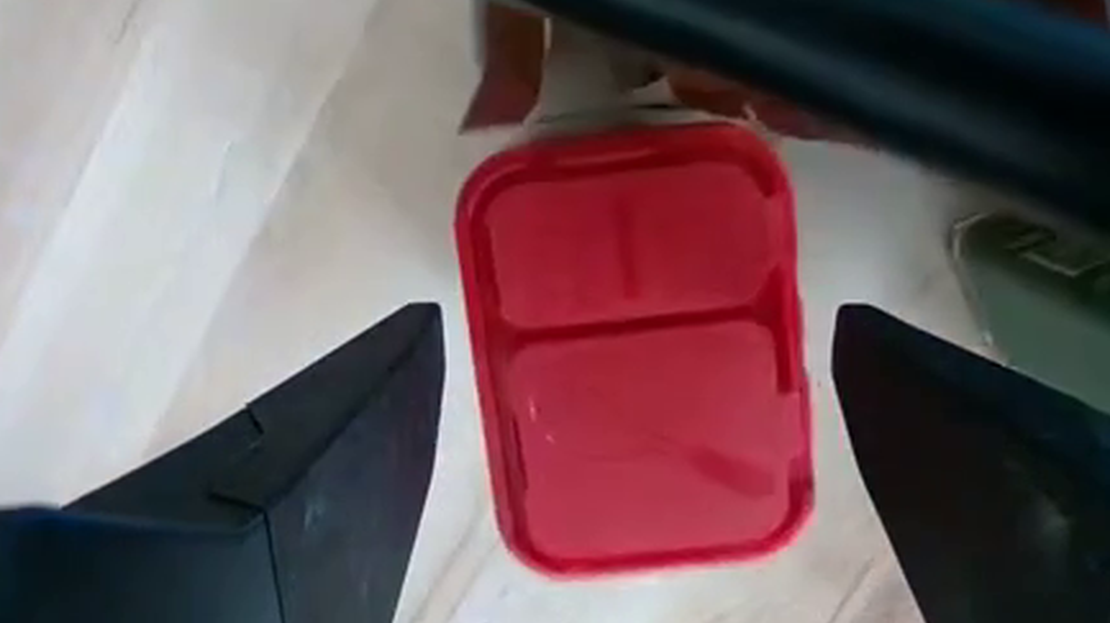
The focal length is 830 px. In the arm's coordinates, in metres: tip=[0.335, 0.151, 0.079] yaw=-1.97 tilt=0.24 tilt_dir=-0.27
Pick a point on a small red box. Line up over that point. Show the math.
Small red box: pixel (629, 393)
Going straight down, the gripper lands at: (642, 323)
Error right in the picture ≈ -0.002 m
Error up in the picture ≈ -0.011 m
Picture right, in the arm's axes = (cos(yaw), sin(yaw)) = (cos(-1.97), sin(-1.97)) = (-0.389, -0.921)
Picture up, in the arm's axes = (-sin(yaw), cos(yaw)) = (0.921, -0.389)
Move = error right × picture right + error up × picture up = -0.002 × (-0.389, -0.921) + (-0.011) × (0.921, -0.389) = (-0.009, 0.006) m
Goal = tip + move = (0.335, 0.151) + (-0.009, 0.006) = (0.326, 0.157) m
Length of the move = √((-0.009)² + 0.006²) = 0.011 m
Lined up before the move (within 0.02 m)? 0.011 < 0.02, so yes
